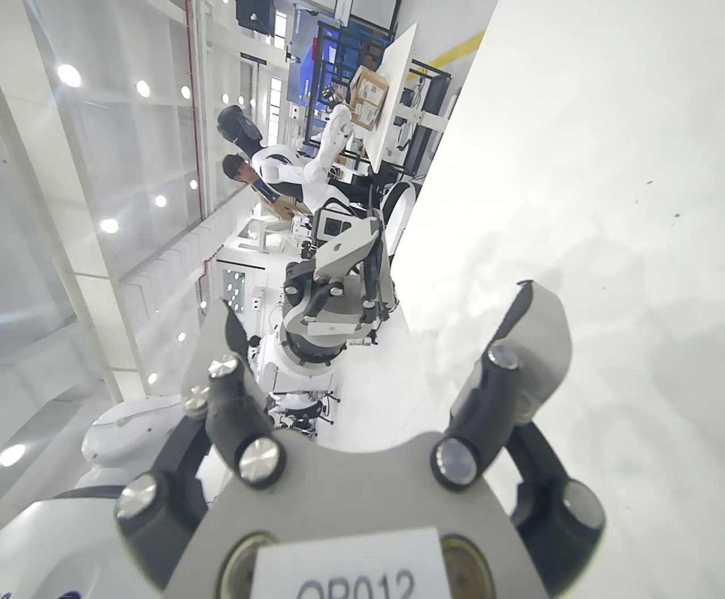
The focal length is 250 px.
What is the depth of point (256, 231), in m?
4.693
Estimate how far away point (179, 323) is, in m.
4.148
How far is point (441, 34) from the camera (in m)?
2.217
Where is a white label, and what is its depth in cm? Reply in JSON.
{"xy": [401, 564], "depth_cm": 4.2}
